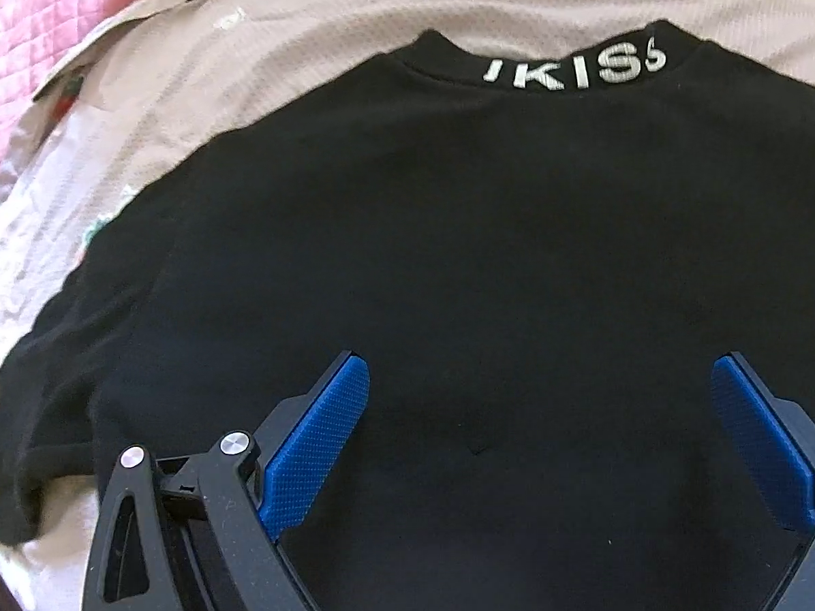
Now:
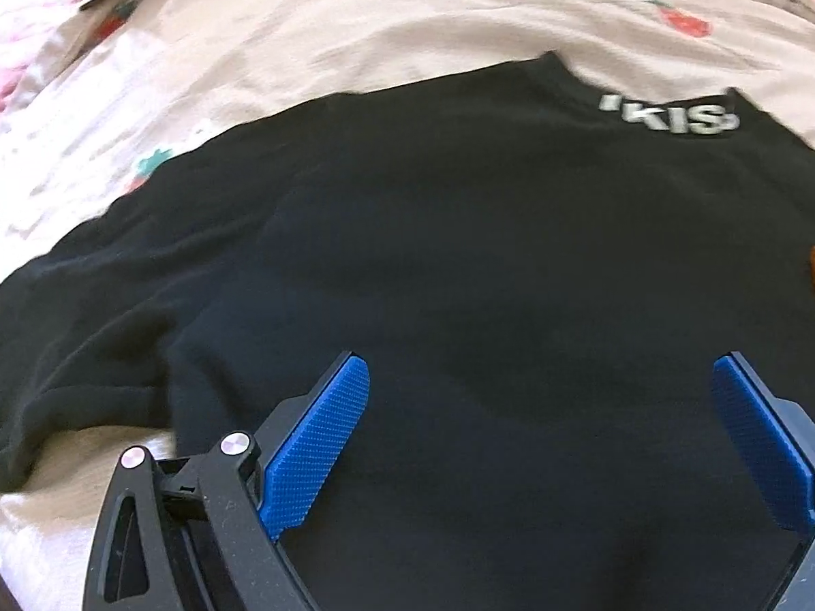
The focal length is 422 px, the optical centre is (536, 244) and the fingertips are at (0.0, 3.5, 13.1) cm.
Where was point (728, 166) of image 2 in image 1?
[652, 117]
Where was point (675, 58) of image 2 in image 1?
[595, 3]
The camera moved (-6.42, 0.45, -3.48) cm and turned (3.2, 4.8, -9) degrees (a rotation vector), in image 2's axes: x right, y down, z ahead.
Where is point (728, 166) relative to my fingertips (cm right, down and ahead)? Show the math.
Same point in image 1: (652, 117)
Lens distortion: too large to triangulate
Depth ≈ 21.2 cm
Right of the camera ≈ 10.6 cm
Down from the camera ≈ -4.3 cm
Offset = (right, down, depth) − fingertips = (10.6, -4.3, 21.2) − (0.0, 3.5, 13.1) = (10.6, -7.8, 8.1) cm
Between the fingers? no
